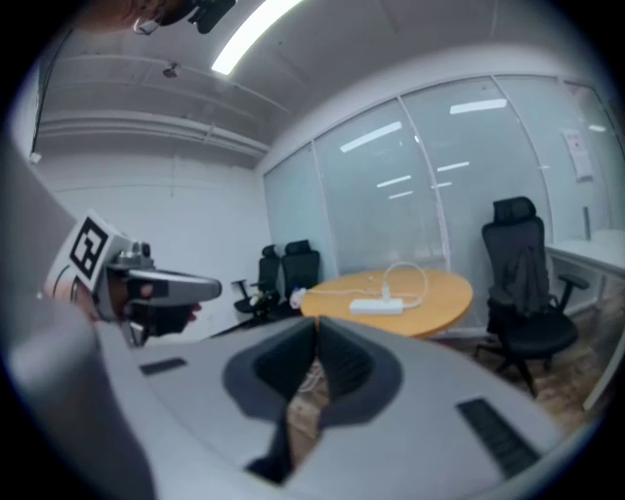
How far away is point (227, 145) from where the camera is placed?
66.80 inches

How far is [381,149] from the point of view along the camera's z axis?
1164mm

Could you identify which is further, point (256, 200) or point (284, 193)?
point (256, 200)

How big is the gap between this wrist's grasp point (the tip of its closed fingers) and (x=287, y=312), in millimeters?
1396

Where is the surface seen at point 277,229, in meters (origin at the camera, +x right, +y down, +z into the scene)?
(-0.574, -0.259, 2.159)

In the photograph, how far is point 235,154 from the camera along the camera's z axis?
2147 millimetres

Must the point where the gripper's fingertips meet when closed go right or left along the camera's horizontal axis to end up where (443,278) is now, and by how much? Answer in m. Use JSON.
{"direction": "right", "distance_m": 0.771}

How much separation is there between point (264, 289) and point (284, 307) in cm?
62.7

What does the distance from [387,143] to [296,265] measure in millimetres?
1607

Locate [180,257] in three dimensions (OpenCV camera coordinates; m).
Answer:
(-1.692, 0.140, 1.440)

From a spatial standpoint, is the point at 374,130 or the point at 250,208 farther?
the point at 250,208

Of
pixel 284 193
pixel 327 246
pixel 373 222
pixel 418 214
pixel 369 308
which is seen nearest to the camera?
pixel 369 308

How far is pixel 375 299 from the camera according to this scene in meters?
0.68

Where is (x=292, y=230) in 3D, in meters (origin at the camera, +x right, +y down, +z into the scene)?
(-0.321, -0.209, 1.979)

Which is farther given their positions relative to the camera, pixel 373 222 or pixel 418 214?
pixel 373 222

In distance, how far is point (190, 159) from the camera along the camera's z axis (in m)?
1.60

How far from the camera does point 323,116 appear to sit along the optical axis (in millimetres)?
1466

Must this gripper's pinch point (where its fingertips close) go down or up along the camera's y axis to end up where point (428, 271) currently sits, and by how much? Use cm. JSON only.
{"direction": "down", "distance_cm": 13.6}

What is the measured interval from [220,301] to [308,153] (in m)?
2.27

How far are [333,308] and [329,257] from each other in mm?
1008

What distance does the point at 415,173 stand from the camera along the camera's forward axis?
1024 mm

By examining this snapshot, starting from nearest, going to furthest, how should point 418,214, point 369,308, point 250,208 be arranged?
1. point 369,308
2. point 418,214
3. point 250,208

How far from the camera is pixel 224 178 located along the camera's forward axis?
6.473ft

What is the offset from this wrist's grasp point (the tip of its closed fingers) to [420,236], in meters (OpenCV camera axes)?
(0.878, -0.131, 0.966)

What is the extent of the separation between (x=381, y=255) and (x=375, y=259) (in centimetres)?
6.9

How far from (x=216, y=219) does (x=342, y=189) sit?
174.9cm

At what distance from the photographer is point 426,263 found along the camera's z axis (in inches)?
41.62
